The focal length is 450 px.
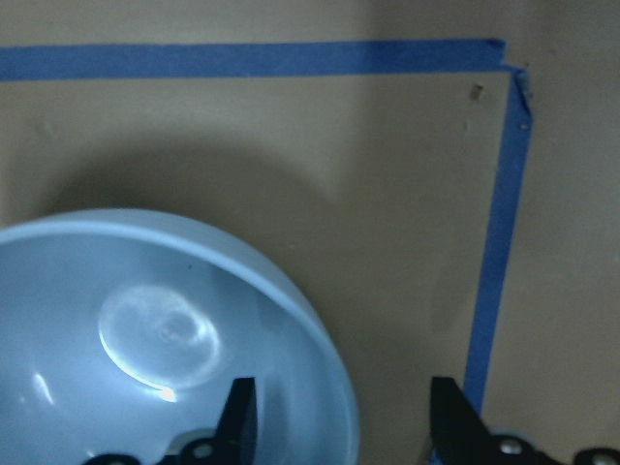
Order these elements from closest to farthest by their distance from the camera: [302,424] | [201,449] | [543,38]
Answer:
[201,449]
[543,38]
[302,424]

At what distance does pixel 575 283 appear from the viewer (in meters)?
0.176

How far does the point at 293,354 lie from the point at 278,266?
3.2 cm

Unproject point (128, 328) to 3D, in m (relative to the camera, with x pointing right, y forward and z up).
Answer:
(-0.071, 0.171, -0.037)

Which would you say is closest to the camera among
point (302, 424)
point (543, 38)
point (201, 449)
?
point (201, 449)

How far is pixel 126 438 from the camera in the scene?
0.176 m

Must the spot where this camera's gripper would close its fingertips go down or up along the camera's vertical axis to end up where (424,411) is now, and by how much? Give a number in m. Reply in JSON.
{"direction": "down", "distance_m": 0.021}

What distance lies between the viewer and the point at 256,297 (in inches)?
6.60

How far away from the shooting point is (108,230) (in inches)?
4.49

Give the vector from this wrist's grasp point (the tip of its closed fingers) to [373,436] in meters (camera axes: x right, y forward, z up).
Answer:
(0.015, 0.043, -0.035)

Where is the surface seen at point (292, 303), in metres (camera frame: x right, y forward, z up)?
(-0.006, 0.131, -0.021)

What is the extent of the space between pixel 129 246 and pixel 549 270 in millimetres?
156

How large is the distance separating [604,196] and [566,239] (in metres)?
0.020

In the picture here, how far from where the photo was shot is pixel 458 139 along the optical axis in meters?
0.152

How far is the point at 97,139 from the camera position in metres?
0.148

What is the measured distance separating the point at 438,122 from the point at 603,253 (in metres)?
0.085

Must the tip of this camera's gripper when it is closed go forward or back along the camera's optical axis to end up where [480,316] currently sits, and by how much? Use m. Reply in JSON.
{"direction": "forward", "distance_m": 0.020}

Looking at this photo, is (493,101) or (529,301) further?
(529,301)

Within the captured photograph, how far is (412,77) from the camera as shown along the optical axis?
5.67 inches

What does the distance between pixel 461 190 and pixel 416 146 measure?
24 millimetres

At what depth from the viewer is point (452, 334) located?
0.183 metres

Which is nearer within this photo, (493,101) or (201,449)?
(201,449)

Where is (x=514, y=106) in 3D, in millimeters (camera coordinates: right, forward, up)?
(67, 149, 42)

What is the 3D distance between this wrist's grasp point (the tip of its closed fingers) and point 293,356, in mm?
24

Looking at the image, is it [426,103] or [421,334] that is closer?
[426,103]

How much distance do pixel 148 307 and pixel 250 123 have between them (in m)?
0.079

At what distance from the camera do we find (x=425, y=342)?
184 millimetres
